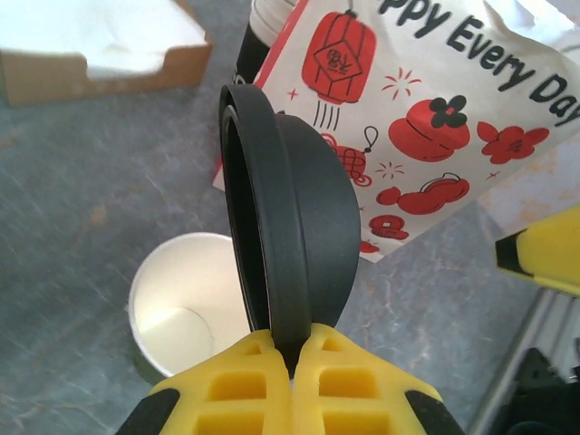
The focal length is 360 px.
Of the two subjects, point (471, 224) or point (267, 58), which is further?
point (471, 224)

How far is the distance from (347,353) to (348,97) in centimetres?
20.9

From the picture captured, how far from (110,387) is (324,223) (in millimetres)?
234

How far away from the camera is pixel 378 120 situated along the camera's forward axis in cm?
25.7

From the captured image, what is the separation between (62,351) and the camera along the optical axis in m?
0.244

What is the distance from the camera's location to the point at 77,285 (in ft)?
0.882

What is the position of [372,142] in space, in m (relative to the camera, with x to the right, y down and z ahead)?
(0.066, -0.058, 0.273)

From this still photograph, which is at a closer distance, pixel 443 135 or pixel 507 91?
pixel 507 91

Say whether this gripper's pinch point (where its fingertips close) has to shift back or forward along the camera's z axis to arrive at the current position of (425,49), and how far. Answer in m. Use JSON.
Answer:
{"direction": "forward", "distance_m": 0.121}

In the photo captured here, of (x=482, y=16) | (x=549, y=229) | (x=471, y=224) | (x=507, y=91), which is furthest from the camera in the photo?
(x=471, y=224)

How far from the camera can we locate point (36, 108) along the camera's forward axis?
0.327 metres

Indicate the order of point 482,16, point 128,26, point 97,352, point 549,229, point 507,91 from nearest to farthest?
point 549,229 → point 482,16 → point 507,91 → point 97,352 → point 128,26

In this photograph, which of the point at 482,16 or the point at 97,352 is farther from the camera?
the point at 97,352

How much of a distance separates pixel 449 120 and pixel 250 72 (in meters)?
0.259

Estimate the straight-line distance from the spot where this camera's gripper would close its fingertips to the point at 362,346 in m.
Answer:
0.292

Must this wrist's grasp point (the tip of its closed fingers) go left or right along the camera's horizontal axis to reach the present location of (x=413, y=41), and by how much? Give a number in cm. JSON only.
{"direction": "right", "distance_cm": 7.5}

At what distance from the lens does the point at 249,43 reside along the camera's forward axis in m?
0.406

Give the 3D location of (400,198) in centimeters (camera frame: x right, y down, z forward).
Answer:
(10.3, -1.7, 32.0)

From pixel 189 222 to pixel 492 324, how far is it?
1.348 feet

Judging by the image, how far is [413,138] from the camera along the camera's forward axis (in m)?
0.262

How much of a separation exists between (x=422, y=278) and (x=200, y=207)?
289 mm

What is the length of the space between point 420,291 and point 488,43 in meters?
0.302

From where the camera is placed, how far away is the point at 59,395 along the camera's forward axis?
0.760ft

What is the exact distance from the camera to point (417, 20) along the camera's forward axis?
20.3 centimetres

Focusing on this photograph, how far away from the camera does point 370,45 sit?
218 mm

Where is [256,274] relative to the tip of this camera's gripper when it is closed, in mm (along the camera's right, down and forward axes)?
(-13, -12, 53)

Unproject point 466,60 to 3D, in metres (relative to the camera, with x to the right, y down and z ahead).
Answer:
(0.112, -0.098, 0.218)
